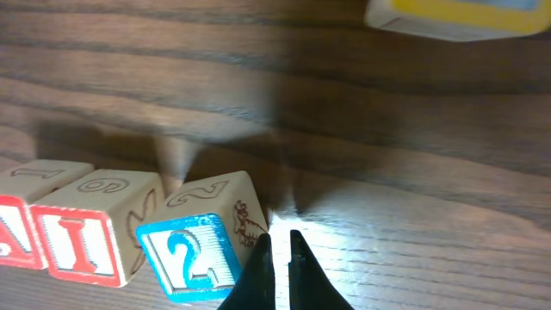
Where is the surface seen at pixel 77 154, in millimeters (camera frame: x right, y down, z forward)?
(-81, 0, 116)

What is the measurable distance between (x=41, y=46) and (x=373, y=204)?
135mm

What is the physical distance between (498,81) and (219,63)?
0.281ft

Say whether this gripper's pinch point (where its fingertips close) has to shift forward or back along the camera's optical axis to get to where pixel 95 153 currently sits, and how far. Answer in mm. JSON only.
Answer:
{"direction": "forward", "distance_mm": 19}

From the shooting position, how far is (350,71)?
0.287ft

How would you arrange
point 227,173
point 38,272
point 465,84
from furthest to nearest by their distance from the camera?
point 38,272 → point 227,173 → point 465,84

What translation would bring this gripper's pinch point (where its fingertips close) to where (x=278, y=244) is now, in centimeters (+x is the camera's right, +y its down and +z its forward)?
(0.3, 0.2, 1.9)

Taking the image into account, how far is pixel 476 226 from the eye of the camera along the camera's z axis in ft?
0.32

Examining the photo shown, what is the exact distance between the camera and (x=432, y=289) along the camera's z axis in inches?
4.24

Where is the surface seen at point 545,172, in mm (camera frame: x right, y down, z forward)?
(86, 6, 87)

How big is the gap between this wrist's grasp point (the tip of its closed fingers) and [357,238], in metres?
0.04

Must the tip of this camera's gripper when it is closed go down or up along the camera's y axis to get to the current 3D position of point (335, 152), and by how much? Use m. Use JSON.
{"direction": "up", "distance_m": 0.035}

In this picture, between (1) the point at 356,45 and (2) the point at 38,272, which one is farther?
(2) the point at 38,272

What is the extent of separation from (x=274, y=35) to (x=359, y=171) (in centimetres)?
5.4

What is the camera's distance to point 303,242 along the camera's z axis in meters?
0.08

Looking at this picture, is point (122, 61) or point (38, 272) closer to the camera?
point (122, 61)

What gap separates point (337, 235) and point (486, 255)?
53 mm

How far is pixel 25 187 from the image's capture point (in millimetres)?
94

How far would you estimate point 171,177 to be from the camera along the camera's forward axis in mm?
112

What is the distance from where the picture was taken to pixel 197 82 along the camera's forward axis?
0.319ft

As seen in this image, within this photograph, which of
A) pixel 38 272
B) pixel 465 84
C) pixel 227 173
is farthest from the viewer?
pixel 38 272

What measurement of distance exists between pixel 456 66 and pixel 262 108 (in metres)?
0.06

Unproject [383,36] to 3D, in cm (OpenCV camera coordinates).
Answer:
(3.3, -3.5, 8.3)

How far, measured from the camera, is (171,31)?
0.09 m

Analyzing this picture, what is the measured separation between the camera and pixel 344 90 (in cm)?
9.0

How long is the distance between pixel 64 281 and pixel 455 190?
0.607 ft
